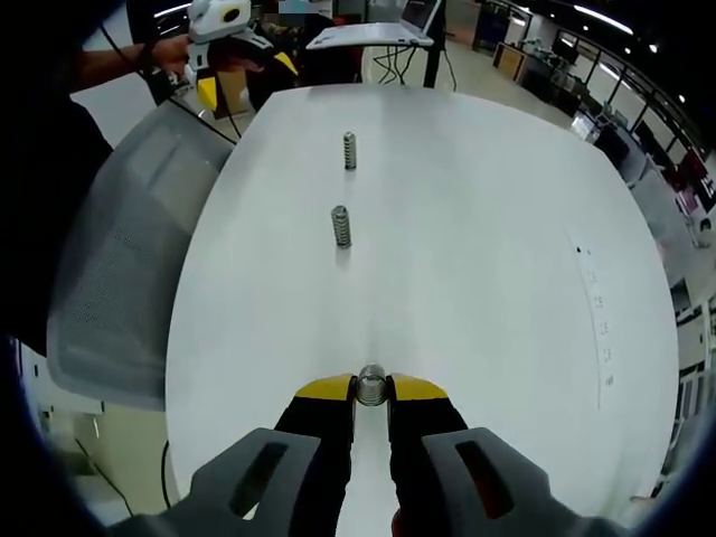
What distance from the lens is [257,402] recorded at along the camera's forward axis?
186 mm

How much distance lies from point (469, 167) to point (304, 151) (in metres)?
0.259

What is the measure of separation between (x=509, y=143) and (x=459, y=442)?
0.522 m

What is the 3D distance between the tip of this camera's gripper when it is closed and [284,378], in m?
0.115

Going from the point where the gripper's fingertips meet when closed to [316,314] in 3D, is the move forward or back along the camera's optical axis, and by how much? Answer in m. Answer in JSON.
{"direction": "forward", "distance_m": 0.099}

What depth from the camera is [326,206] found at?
28.0cm

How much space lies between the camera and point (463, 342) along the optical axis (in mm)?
215

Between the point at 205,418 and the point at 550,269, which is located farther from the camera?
the point at 550,269

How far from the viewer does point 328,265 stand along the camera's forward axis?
246 mm

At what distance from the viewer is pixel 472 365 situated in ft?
0.674

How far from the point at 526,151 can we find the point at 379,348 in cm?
48.1

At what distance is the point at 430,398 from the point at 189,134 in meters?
0.463

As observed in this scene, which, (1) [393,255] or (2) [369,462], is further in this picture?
(1) [393,255]

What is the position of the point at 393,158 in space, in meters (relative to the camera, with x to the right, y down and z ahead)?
(0.039, -0.171, 0.321)

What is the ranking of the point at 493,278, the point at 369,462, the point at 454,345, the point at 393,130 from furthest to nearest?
the point at 393,130, the point at 493,278, the point at 454,345, the point at 369,462

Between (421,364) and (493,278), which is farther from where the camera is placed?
(493,278)

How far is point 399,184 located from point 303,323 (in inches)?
8.38

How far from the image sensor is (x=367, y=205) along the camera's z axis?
0.921 ft

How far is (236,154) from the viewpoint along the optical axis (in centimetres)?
33.3

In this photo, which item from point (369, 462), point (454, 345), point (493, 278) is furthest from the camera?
point (493, 278)

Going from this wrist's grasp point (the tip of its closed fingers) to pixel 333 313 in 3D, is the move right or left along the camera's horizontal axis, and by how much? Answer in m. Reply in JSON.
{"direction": "left", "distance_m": 0.036}

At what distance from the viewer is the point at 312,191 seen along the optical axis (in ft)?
0.951

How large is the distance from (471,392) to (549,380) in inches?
4.35

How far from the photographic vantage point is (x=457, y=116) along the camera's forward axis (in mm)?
396

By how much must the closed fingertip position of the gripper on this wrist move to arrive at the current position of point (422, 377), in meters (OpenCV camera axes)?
(0.048, 0.035, 0.076)

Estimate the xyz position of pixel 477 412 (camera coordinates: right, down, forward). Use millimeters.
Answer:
(108, 136, 185)

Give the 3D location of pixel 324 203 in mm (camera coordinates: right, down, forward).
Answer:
(-52, -87, 281)
